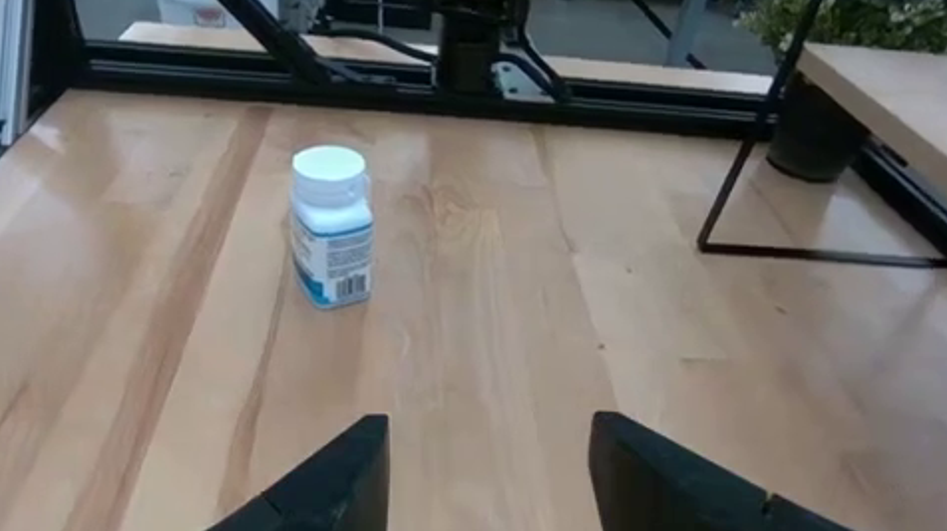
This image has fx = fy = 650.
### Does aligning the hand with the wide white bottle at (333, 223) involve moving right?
nope

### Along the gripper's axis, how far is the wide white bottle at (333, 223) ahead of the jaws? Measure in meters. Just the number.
0.257

